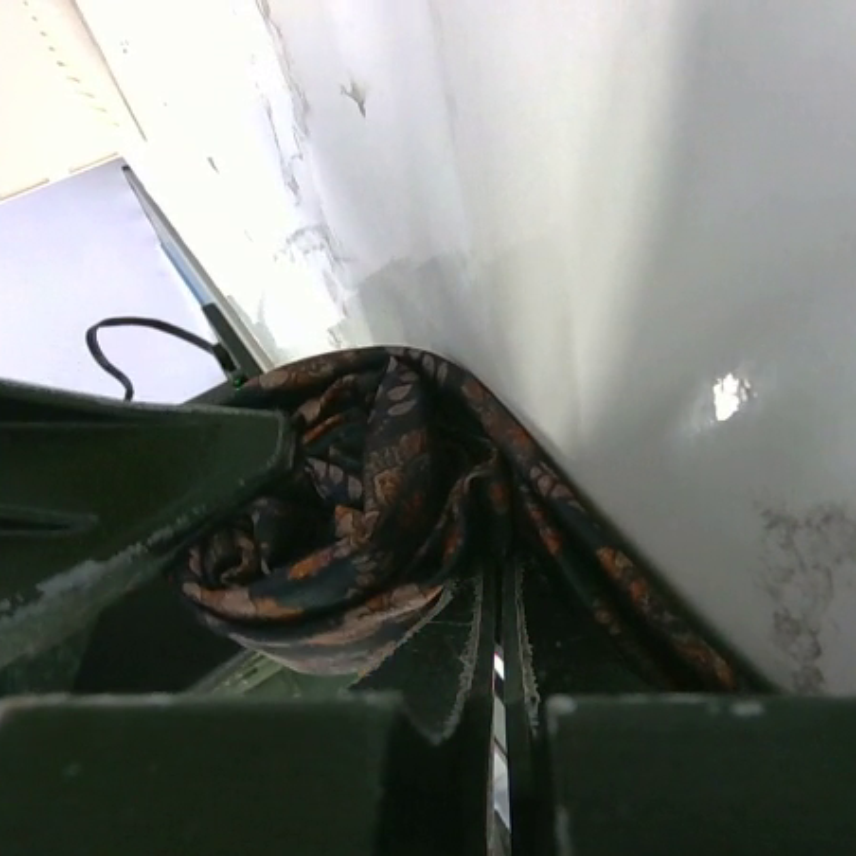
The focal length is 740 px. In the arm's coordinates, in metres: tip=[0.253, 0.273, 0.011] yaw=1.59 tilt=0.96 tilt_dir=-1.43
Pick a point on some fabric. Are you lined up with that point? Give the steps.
Fabric: at (417, 478)
Spot straight below the gripper: (504, 559)
Error right in the picture ≈ -0.013 m
Error up in the picture ≈ 0.023 m
Picture right, in the arm's axes = (cos(yaw), sin(yaw)) = (cos(1.59), sin(1.59)) = (-0.019, 1.000)
Picture up, in the arm's axes = (-sin(yaw), cos(yaw)) = (-1.000, -0.019)
Move = error right * picture right + error up * picture up = -0.013 * (-0.019, 1.000) + 0.023 * (-1.000, -0.019) = (-0.023, -0.013) m
New position = tip + move = (0.253, 0.273) + (-0.023, -0.013) = (0.230, 0.260) m
Distance to move = sqrt((-0.023)^2 + (-0.013)^2) = 0.026 m
Lined up (within 0.02 m)? 0.026 >= 0.02, so no
